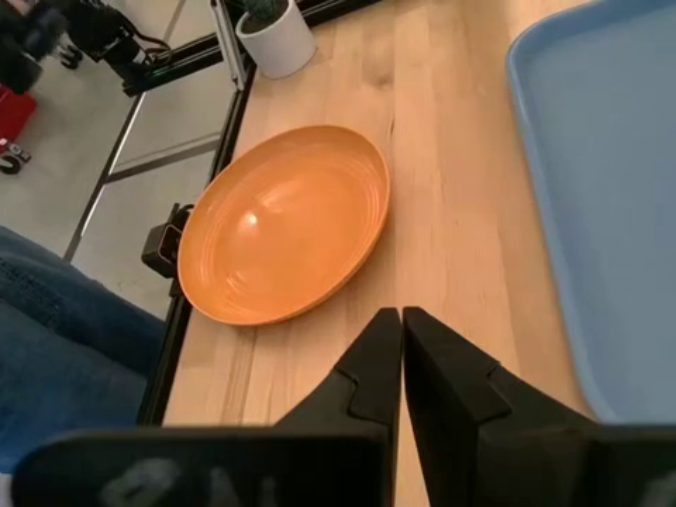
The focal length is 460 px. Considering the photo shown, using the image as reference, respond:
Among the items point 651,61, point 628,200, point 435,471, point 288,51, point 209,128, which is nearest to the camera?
point 435,471

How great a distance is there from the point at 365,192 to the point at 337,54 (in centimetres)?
29.9

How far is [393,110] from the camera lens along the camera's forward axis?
0.54 m

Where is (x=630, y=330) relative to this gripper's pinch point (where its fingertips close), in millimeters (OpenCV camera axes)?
(188, 35, 197)

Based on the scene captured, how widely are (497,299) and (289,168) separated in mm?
297

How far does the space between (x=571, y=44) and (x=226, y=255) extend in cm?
43.7

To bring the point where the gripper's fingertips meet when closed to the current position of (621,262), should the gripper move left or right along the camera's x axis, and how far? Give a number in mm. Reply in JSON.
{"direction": "right", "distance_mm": 198}

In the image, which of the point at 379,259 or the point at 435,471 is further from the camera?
the point at 379,259

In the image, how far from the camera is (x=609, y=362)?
0.983 ft

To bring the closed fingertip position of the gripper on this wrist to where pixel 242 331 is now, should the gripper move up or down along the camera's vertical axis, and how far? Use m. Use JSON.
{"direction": "down", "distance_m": 0.060}

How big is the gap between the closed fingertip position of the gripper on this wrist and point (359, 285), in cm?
32.0

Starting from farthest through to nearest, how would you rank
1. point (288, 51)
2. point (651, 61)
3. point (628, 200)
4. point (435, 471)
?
point (288, 51) > point (651, 61) > point (628, 200) > point (435, 471)

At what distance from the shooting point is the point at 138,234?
2.33 meters

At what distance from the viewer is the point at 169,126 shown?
2.78 m

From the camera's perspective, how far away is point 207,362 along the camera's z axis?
1.500 ft

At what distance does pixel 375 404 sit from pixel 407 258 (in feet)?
1.19

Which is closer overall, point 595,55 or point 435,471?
point 435,471

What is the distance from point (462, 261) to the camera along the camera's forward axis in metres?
0.39

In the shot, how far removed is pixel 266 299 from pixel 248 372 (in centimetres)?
7.3

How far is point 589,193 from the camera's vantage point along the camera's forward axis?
371 mm

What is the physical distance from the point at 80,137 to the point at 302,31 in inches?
124.76

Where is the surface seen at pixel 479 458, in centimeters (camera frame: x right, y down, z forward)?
(1.8, 2.6, 5.7)

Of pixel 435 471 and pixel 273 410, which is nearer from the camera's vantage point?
pixel 435 471

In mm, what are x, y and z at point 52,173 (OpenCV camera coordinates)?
(-1926, -538, 3151)

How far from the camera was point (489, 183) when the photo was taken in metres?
0.42

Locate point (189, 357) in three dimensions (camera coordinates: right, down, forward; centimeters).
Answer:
(-15.1, 10.6, 47.2)

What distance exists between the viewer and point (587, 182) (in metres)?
0.38
